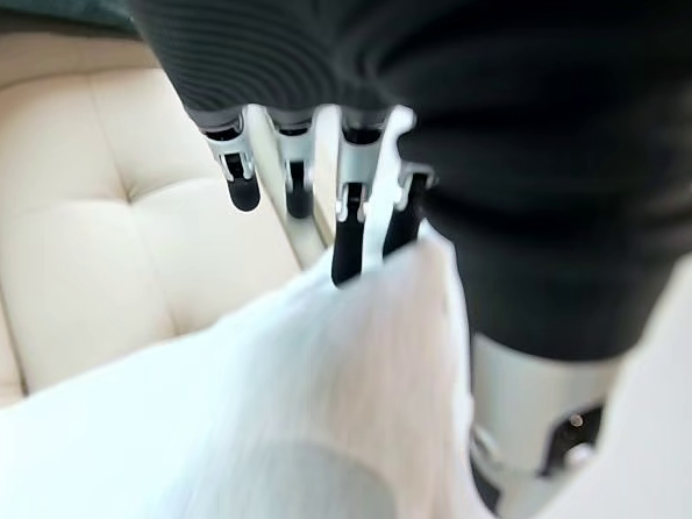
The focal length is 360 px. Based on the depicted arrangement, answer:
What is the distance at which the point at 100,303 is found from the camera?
423 millimetres

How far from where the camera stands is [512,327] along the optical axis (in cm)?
6.4

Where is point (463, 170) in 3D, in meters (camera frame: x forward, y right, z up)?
(0.060, 0.019, 0.015)

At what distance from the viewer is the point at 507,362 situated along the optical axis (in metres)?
0.068

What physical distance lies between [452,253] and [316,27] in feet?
0.157

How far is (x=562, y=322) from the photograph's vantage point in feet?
0.194

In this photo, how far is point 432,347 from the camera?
150 millimetres

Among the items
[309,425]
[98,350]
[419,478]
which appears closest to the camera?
[419,478]

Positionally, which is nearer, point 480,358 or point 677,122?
point 677,122

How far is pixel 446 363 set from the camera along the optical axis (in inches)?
5.74

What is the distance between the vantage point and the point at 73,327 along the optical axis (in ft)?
1.324

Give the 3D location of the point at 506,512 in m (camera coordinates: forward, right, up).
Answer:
(0.099, 0.046, -0.072)

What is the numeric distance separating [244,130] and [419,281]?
0.291 feet

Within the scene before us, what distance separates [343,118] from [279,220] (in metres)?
0.472

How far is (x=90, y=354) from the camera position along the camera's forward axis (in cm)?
39.8

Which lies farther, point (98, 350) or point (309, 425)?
point (98, 350)

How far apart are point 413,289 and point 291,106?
3.74 inches

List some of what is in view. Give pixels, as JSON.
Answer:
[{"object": "pale fabric", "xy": [268, 416]}]
